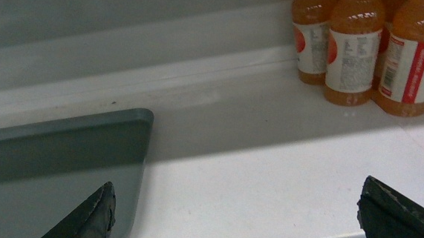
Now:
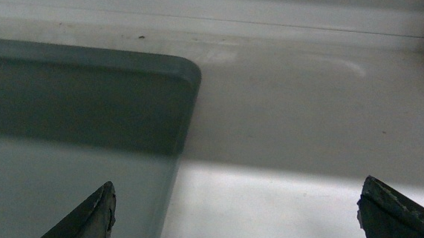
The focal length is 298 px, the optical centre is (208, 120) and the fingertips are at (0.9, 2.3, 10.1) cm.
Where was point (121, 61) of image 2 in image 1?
[101, 119]
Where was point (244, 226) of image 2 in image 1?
[193, 187]
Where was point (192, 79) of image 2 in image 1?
[148, 119]
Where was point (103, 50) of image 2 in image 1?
[88, 116]
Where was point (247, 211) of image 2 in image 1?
[193, 180]
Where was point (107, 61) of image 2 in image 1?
[92, 121]
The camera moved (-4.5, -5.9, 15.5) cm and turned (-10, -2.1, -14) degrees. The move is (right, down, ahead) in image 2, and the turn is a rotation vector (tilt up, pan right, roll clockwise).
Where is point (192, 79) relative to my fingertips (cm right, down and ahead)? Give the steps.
Same point in image 1: (148, 119)
Lens distortion: small
With the camera's turn undone = (148, 119) rotated by (10, 2.1, 14) degrees = (167, 54)
Parallax in x = 167 - 192 = -25 px
Pixels from centre = 167 - 208 = -41 px
Depth = (focal length · move right - pixels from centre · move ahead) / parallax = (298 · (-4.5) - (-41) · 15.5) / (-25) = (-1341 - (-635.5)) / (-25) = -705.5 / (-25) = 28.2 cm
Right of the camera = (x - centre x) · depth / focal length = (192 - 208) · 28.2 / 298 = -1.5 cm
Down from the camera = (y - centre y) · depth / focal length = (79 - 120) · 28.2 / 298 = -3.9 cm
Offset = (right, down, depth) - fingertips = (-1.5, -3.9, 28.2) - (0.9, 2.3, 10.1) = (-2.4, -6.2, 18.1) cm
Between the fingers? no
